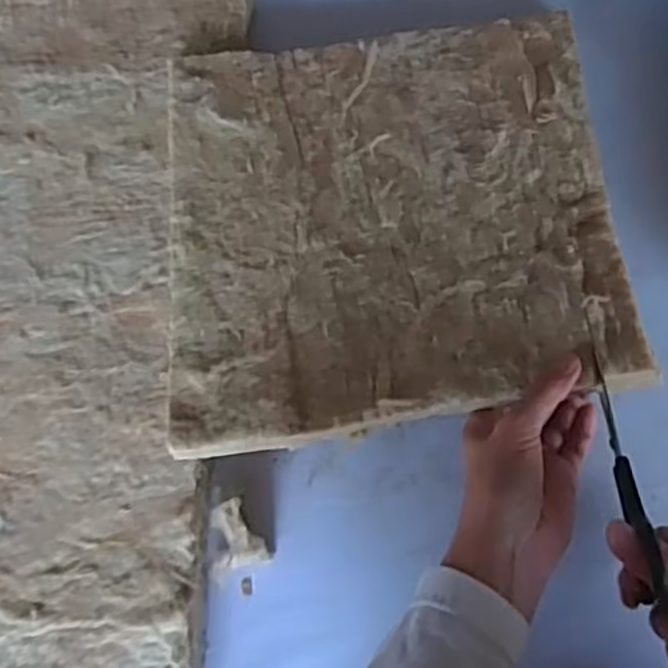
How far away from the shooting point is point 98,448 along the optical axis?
531mm

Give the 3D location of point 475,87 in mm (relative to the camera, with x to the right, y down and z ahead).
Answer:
(102, -180, 530)

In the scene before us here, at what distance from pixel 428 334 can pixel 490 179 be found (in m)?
0.116

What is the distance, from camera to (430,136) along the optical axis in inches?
20.57

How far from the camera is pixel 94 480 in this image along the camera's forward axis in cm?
52.8

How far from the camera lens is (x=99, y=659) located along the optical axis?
50.4 centimetres

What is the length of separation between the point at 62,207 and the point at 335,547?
11.71 inches

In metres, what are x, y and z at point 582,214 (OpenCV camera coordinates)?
(0.166, -0.080, 0.491)

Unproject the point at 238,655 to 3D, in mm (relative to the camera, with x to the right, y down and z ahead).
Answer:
(-51, 185, 529)

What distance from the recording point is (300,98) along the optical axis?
54.4cm

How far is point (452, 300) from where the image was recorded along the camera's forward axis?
484 mm

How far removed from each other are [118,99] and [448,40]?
24.8 centimetres

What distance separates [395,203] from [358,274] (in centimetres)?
5.5

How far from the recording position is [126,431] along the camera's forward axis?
1.740 ft

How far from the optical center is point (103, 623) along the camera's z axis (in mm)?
508

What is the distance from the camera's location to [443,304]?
0.485 m

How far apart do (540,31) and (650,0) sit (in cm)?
10.8
